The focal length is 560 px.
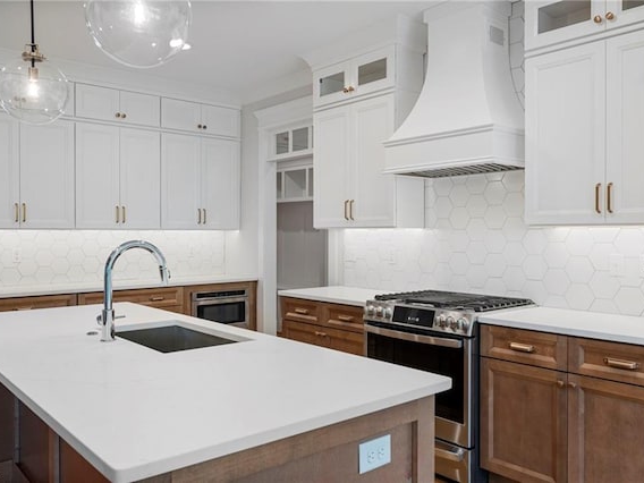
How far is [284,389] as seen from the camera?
5.08 ft

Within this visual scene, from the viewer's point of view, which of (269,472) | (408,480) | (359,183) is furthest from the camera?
(359,183)

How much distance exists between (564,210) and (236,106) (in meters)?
3.77

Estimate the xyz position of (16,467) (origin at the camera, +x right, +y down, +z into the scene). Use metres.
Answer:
(-1.58, 1.17, 2.89)

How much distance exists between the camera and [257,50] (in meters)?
4.44

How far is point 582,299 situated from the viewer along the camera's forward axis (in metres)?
3.19

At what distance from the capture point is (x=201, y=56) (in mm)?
4569

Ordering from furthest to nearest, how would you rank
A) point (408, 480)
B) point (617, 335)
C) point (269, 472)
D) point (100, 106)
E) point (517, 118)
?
point (100, 106) → point (517, 118) → point (617, 335) → point (408, 480) → point (269, 472)

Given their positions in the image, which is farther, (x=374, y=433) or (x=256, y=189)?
(x=256, y=189)

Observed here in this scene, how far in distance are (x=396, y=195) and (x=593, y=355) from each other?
1.72 meters

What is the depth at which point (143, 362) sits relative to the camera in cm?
188

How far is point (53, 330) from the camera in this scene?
245 centimetres

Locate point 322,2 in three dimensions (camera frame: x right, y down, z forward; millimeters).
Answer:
(3, -1507, 3561)

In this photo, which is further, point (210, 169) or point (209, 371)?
point (210, 169)

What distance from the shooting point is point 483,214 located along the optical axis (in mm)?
3696

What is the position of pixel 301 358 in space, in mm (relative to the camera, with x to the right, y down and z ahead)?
(-72, 403, 1937)

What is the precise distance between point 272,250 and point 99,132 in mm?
1933

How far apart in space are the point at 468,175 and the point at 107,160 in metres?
3.13

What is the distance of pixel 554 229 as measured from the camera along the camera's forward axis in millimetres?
3312

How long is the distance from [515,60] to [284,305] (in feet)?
7.78

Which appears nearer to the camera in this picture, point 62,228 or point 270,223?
point 62,228

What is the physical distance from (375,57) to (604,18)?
5.16ft

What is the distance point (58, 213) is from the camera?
15.4 feet
